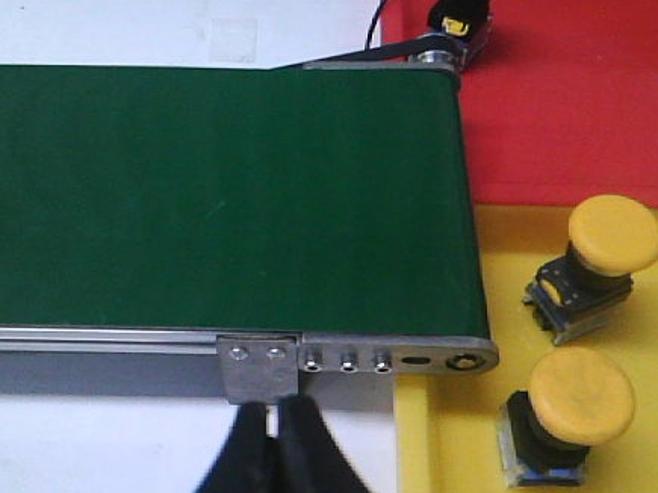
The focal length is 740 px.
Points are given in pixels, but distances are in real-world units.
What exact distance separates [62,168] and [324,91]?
13.2 centimetres

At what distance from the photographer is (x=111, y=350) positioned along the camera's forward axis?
30.5 cm

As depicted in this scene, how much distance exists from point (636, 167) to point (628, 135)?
0.02 meters

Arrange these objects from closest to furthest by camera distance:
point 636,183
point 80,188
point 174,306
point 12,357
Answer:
1. point 174,306
2. point 80,188
3. point 12,357
4. point 636,183

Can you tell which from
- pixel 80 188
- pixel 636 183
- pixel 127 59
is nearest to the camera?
pixel 80 188

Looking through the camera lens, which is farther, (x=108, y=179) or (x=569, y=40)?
(x=569, y=40)

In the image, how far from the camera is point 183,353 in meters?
0.31

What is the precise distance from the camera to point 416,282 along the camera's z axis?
315 millimetres

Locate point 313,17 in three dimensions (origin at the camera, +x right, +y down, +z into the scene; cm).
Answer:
(-1.1, -15.5, 50.7)

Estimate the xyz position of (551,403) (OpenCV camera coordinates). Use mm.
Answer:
(81, 57, 281)

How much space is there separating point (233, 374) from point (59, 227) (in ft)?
0.33

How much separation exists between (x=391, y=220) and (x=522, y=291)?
10.2cm

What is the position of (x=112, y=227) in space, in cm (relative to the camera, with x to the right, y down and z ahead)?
(-9.5, -0.8, 32.2)

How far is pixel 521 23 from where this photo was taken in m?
0.51

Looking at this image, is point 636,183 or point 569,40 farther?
point 569,40

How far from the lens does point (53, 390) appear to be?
1.159 ft

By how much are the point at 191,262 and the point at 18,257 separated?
74 millimetres

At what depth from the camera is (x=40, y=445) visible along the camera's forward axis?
0.34m

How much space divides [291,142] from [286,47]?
16.0 centimetres

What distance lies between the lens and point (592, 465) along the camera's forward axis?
13.60 inches

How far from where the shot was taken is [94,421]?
1.136 ft

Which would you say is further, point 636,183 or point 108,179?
point 636,183

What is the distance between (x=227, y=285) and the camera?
1.016 feet
